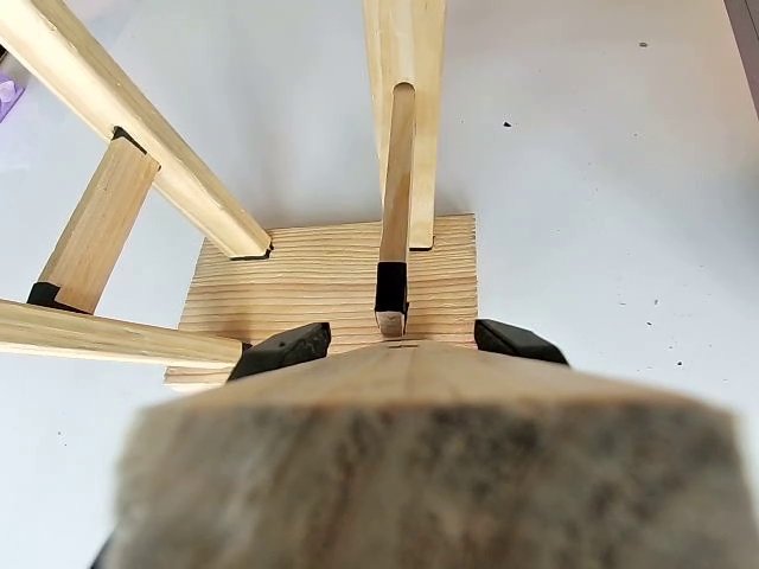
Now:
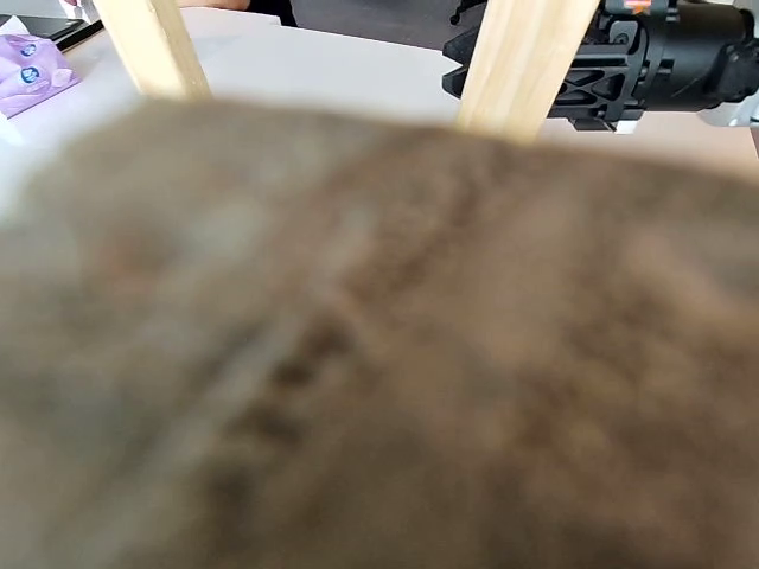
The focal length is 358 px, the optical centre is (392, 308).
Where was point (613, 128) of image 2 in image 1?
out of view
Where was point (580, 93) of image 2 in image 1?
out of view
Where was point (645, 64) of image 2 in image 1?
out of view
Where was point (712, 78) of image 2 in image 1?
out of view
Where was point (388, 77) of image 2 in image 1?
out of view
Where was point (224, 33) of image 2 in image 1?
out of view
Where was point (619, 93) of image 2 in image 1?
out of view
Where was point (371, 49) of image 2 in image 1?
out of view
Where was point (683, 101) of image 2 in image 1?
out of view
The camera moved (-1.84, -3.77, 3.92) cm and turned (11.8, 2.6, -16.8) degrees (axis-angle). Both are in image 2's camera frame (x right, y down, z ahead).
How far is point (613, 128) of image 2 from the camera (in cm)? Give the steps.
Match in image 1: out of view, so can't triangulate
Depth by eye ≈ 19.2 cm
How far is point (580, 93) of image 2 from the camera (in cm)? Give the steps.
Match in image 1: out of view, so can't triangulate
Depth by eye ≈ 17.9 cm
